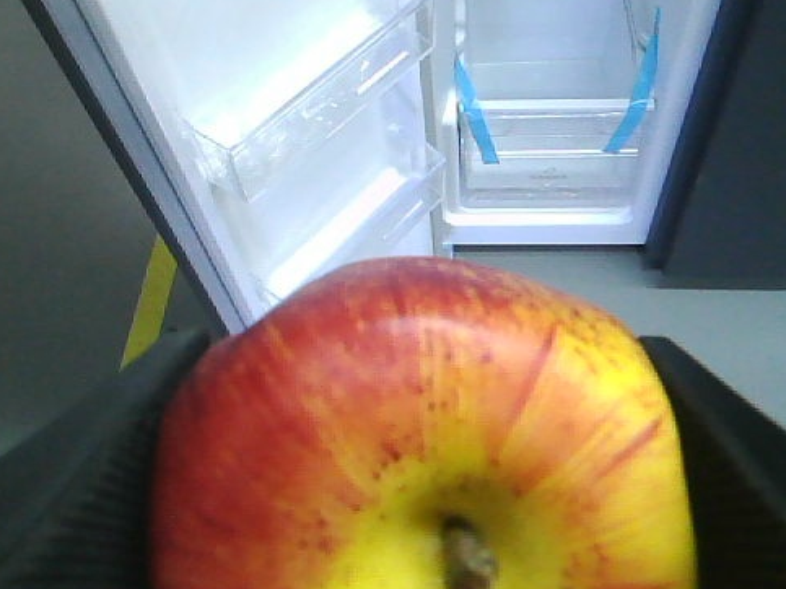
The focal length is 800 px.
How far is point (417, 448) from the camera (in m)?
0.09
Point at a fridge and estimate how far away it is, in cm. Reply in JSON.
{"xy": [347, 44], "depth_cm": 77.5}
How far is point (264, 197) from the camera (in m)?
0.80
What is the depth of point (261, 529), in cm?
6.8
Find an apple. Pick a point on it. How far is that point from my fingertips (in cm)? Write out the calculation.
Where the fingertips would meet: at (422, 387), depth ~ 12.0 cm
Apple: at (433, 431), depth ~ 8.6 cm
Forward = object depth - fingertip depth = 8.6 - 12.0 = -3.4 cm
Right of the fingertips ~ 0.1 cm
Down from the fingertips ~ -0.4 cm
Straight-line distance = sqrt(forward**2 + right**2 + down**2) = sqrt((-3.4)**2 + 0.1**2 + (-0.4)**2) = 3.4 cm
